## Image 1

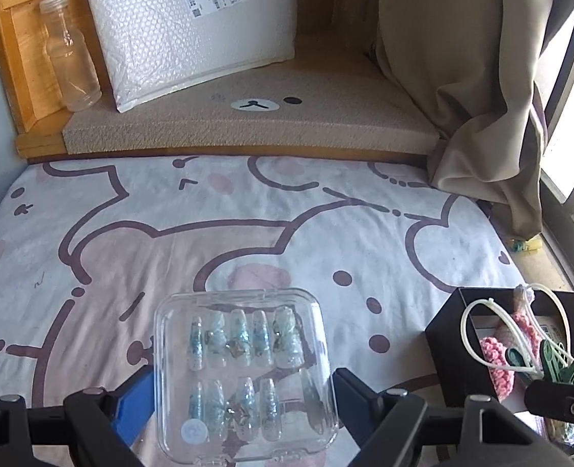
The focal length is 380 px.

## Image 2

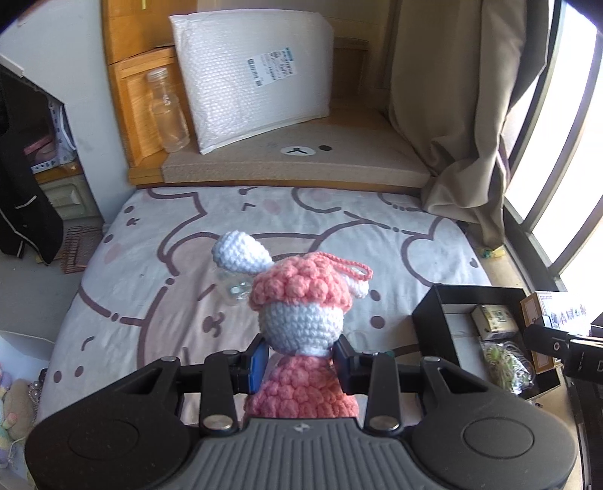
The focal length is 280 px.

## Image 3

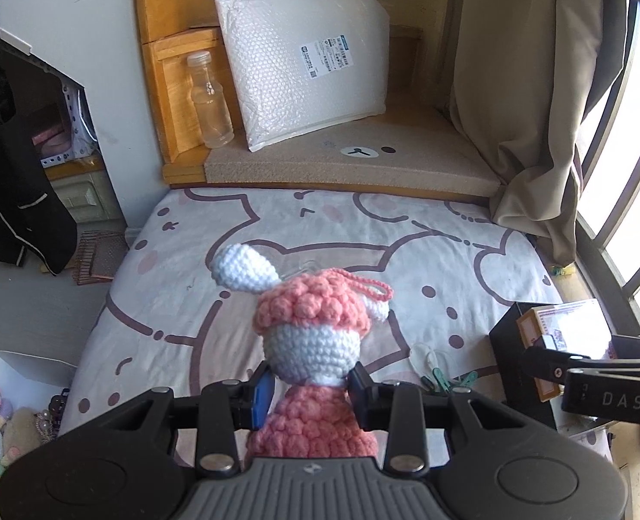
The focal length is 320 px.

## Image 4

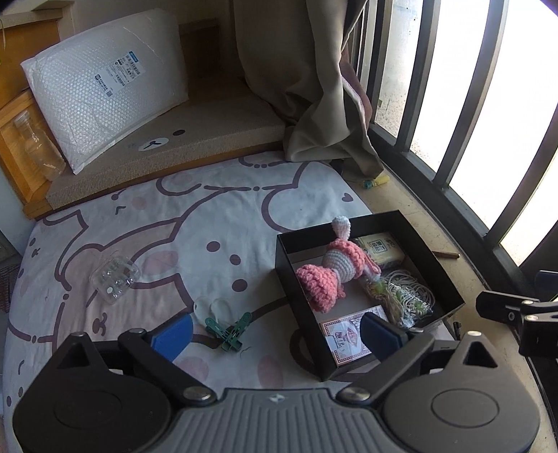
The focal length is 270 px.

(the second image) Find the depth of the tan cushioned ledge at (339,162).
The camera is 50.9 cm from the tan cushioned ledge at (339,162).
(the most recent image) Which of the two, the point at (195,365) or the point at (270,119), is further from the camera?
The point at (270,119) is further away.
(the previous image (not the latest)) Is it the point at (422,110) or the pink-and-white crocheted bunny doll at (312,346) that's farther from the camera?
The more distant is the point at (422,110).
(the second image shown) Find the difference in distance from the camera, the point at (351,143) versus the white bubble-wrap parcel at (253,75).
The point at (351,143) is farther by 9.0 cm.
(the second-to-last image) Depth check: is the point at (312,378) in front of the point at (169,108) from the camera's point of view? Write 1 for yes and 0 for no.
1
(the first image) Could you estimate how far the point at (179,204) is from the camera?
It's 44.8 cm away.
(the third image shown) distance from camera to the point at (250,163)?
Maybe 52.3 cm.
